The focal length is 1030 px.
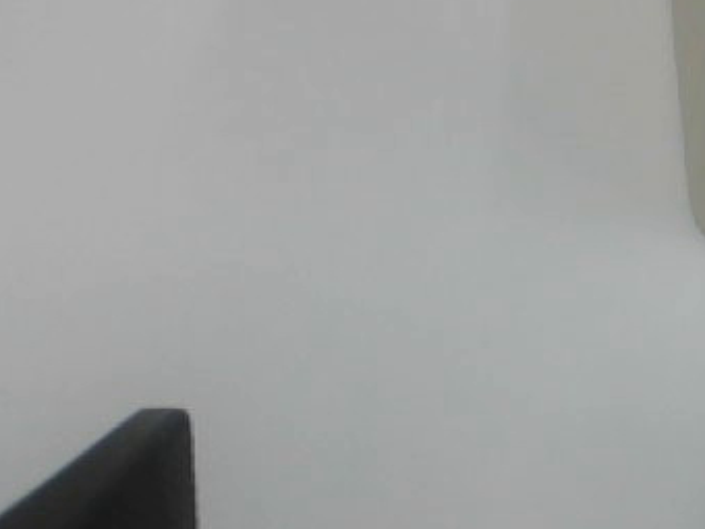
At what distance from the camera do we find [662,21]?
1.703ft

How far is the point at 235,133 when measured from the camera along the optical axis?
0.48 m

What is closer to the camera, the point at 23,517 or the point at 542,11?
the point at 23,517

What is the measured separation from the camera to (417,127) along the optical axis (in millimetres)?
481

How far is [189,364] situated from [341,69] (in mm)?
173

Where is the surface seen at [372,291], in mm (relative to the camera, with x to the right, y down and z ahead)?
(8, 11, 427)

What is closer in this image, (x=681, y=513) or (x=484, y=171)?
(x=681, y=513)

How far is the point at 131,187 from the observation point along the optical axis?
18.27 inches

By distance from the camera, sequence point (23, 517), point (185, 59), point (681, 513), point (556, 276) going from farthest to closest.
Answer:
1. point (185, 59)
2. point (556, 276)
3. point (681, 513)
4. point (23, 517)

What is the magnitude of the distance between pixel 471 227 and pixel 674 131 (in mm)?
114

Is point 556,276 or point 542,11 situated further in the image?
point 542,11

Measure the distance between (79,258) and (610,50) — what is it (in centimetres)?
27.0

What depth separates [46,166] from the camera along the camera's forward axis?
1.552 ft

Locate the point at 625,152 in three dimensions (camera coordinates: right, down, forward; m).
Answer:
(0.126, -0.052, 0.468)

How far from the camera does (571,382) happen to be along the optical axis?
0.40 meters

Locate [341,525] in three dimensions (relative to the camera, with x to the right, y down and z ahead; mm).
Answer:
(-3, 90, 368)

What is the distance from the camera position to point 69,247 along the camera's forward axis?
447 mm

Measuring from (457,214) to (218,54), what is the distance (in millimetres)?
150

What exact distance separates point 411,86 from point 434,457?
195 millimetres

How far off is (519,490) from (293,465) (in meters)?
0.08

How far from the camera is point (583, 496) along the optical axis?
1.210 feet

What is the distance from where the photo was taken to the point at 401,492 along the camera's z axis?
37.3 cm

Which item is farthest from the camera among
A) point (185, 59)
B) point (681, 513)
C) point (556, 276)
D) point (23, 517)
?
point (185, 59)
